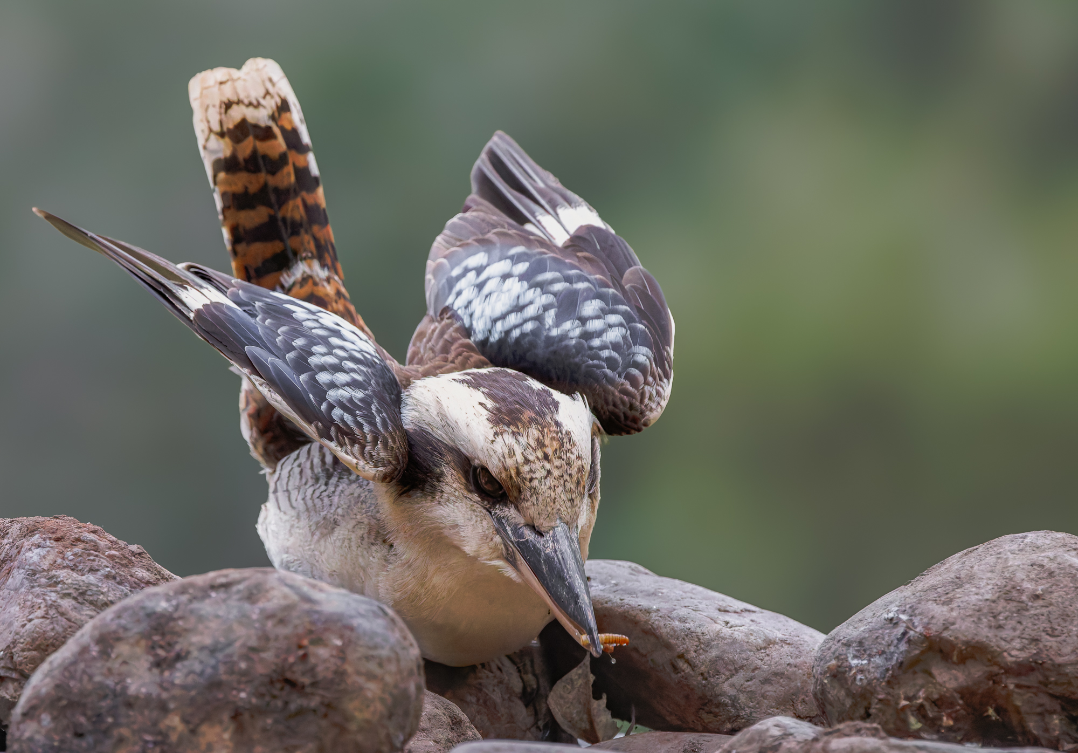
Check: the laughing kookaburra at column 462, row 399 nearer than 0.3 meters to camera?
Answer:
no
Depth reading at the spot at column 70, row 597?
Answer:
~0.445 meters
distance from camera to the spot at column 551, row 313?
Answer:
~0.621 meters
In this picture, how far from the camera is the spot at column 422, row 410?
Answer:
~0.539 meters
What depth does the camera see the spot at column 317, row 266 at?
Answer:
~0.674 meters
